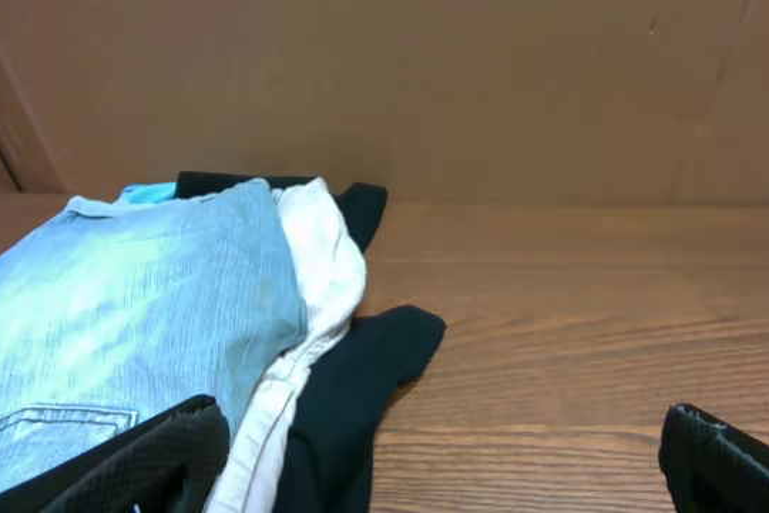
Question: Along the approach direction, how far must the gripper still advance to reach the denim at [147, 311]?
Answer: 163 millimetres

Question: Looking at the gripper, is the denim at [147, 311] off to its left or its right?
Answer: left

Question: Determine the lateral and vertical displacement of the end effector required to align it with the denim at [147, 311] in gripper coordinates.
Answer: left: 180 millimetres, down: 79 millimetres

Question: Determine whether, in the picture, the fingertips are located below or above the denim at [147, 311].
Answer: below

